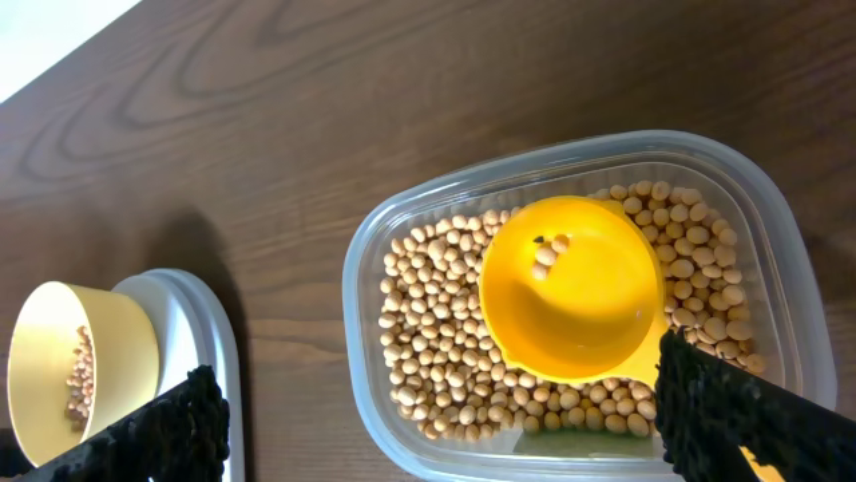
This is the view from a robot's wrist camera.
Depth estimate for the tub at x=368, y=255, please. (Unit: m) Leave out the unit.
0.191
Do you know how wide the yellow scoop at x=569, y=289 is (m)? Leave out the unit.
0.064
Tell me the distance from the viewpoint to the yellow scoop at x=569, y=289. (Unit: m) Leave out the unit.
0.176
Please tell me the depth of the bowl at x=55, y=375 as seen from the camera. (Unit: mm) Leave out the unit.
317
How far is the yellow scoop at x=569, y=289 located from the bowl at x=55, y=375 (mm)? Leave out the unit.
369
